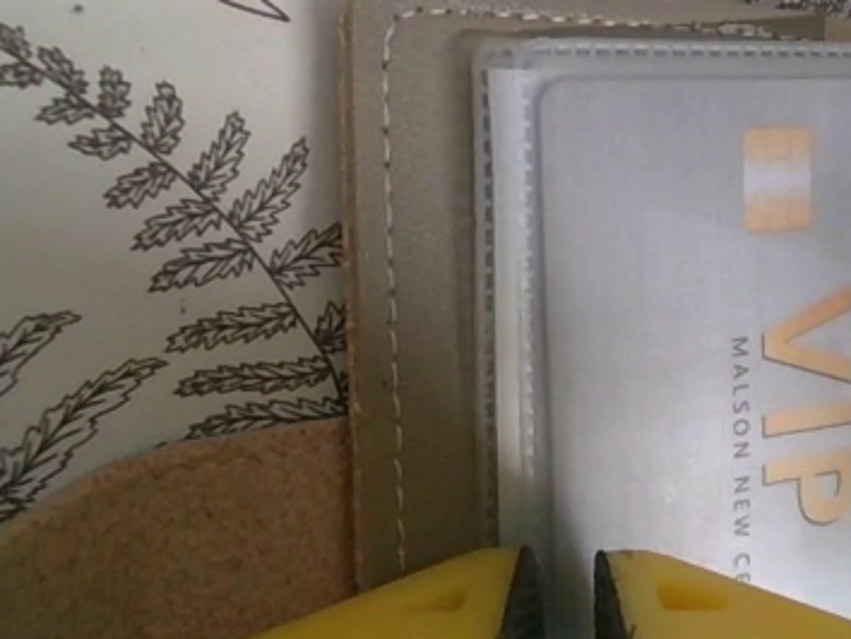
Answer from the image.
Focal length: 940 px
The gripper's vertical error to the pale VIP credit card, expressed in its own frame, is 0.016 m up.
According to the wrist camera, the taupe card holder @ (195, 546) sits relative to the claw's center line at 0.013 m up.
Only counting the approach direction, the pale VIP credit card is forward of the fingertip plane by 0.015 m.
